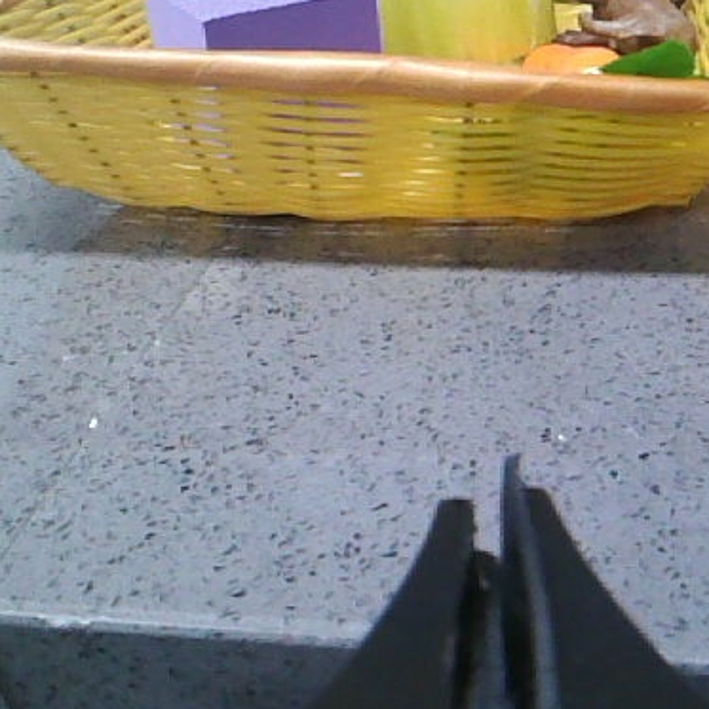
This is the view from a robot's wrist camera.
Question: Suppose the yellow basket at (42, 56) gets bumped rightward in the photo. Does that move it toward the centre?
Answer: Yes

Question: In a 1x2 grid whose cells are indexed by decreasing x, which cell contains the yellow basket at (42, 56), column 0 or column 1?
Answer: Column 1

